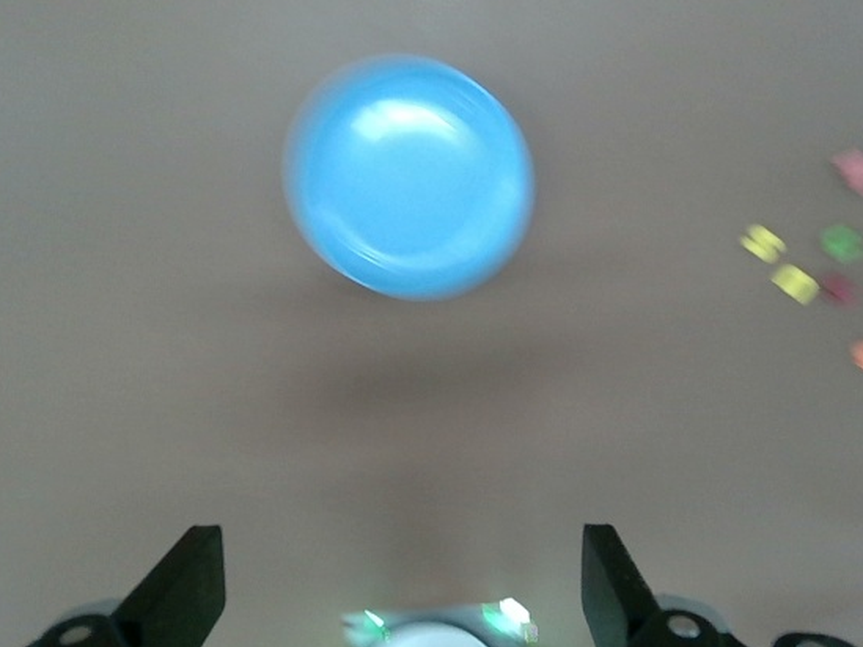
- From the wrist camera view, how far is the blue plate near [409, 175] from the fingertips?
- 407 millimetres.
